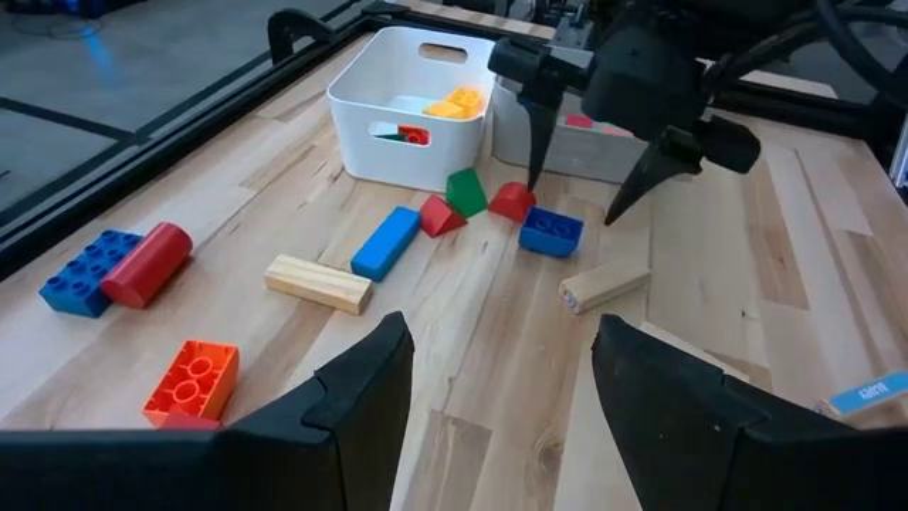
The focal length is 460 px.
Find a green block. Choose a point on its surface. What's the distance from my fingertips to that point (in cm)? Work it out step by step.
Where the fingertips would meet: pixel (501, 340), depth ≈ 11.0 cm
Green block: pixel (464, 196), depth ≈ 41.8 cm
Forward = object depth − fingertip depth = 41.8 − 11.0 = 30.8 cm
Right of the fingertips ≈ -0.5 cm
Down from the fingertips ≈ -7.6 cm
Straight-line distance = √(forward² + right² + down²) = √(30.8² + (-0.5)² + (-7.6)²) = 31.7 cm
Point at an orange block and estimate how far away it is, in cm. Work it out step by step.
Pixel: (193, 389)
Opposite edges: (167, 370), (225, 404)
Size in the image = √((225 − 167)² + (404 − 370)²) = 67 px
True size ≈ 3.8 cm
Distance = focal length × true size ÷ size in the image = 460 × 3.8 ÷ 67 = 26.1 cm
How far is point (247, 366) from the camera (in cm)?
29.6
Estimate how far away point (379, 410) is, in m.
0.076
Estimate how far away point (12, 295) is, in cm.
31.9
